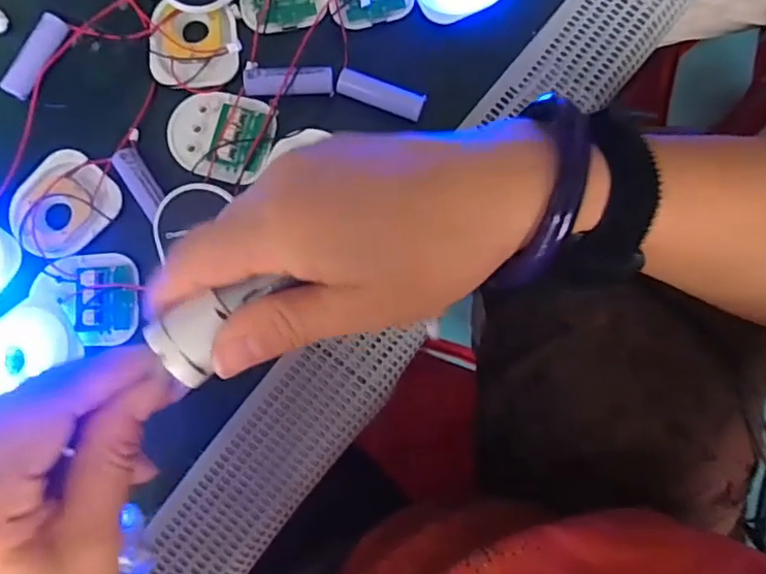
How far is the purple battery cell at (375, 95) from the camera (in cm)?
34.1
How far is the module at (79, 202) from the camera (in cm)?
32.8
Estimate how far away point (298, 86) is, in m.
0.332
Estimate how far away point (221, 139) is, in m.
0.326
